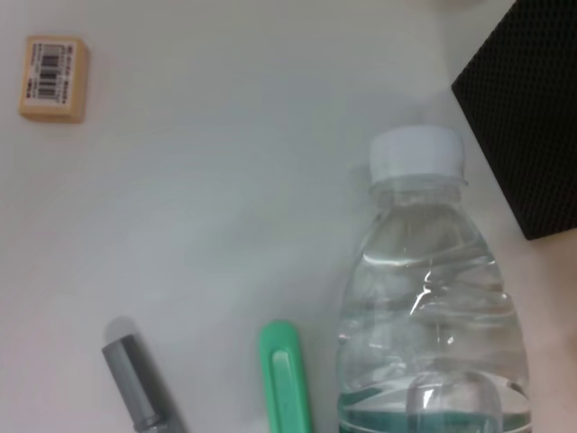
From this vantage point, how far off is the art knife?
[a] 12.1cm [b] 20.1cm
[b]
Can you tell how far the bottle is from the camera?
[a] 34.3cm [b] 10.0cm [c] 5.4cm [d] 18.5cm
[d]
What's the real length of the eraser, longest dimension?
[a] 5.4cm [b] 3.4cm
[b]
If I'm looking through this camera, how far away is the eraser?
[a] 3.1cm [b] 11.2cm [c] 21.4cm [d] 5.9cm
[c]
